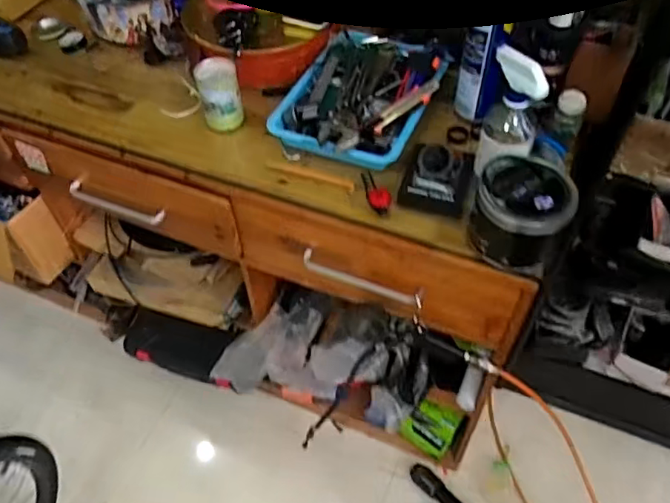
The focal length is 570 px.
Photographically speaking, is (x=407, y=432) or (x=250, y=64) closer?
(x=250, y=64)

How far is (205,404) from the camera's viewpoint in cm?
148.7

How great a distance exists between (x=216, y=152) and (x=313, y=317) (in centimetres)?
40.0

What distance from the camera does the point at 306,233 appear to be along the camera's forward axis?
0.930m

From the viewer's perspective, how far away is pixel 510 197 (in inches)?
28.74

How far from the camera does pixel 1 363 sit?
1.654 metres

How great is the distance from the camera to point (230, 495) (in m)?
1.404

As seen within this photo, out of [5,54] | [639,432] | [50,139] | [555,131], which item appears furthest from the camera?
[639,432]

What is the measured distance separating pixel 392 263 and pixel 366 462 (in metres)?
0.715

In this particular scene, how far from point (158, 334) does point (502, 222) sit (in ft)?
3.261

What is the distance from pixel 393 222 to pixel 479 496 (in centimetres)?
87.8

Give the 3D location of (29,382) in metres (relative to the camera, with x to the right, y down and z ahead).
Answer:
(-0.868, 0.372, 1.619)

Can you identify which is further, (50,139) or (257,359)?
(257,359)

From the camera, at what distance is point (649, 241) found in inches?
40.62

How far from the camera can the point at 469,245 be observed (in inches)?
31.22

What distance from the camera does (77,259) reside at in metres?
1.388

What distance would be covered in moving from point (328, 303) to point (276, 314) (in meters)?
0.115

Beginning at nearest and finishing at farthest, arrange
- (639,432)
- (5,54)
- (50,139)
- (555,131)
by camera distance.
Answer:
(555,131), (50,139), (5,54), (639,432)

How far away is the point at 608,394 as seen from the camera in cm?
133.9

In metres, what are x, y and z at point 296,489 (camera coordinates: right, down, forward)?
(-0.095, 0.583, 1.399)

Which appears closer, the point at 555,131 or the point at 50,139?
the point at 555,131

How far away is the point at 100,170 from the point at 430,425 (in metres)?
0.868

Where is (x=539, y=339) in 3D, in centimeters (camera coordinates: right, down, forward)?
(46.6, 20.0, 130.0)
